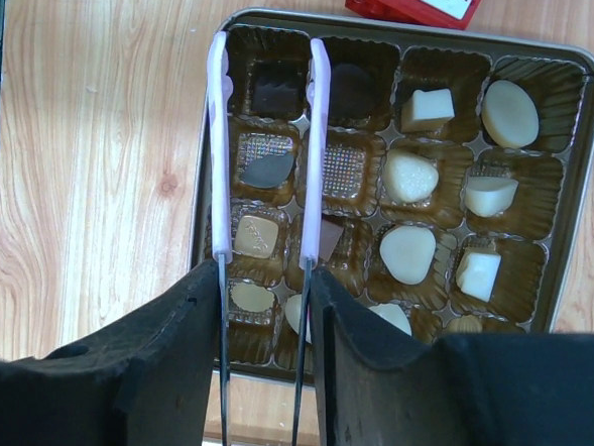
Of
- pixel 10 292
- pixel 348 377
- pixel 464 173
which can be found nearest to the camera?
pixel 348 377

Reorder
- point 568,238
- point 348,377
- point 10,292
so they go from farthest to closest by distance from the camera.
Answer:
point 10,292, point 568,238, point 348,377

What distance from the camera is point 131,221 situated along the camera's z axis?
0.898 feet

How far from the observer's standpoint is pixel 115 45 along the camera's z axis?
0.258 metres

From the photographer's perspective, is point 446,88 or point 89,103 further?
point 89,103

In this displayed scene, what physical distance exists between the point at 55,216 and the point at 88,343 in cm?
22.9

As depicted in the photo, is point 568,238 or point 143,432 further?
point 568,238

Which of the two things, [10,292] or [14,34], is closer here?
[14,34]

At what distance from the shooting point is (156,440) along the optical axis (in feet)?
0.254

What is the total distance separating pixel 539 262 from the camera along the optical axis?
219mm

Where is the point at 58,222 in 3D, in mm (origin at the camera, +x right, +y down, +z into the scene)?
(-155, 0, 275)

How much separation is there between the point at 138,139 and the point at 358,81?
0.138m

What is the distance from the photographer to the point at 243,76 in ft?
0.803

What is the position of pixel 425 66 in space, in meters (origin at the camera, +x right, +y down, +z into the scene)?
(0.063, -0.078, 0.215)

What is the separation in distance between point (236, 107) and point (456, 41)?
12.1 cm

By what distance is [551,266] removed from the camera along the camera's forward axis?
215 millimetres

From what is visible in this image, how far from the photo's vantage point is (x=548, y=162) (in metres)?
0.218

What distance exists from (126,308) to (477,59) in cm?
25.1

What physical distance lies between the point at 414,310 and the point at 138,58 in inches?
8.81

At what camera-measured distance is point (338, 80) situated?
0.761ft

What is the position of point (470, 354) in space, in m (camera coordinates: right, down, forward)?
(0.013, 0.010, 0.034)

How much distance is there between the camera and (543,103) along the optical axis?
229mm

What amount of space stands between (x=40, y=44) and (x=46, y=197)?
9.5 cm
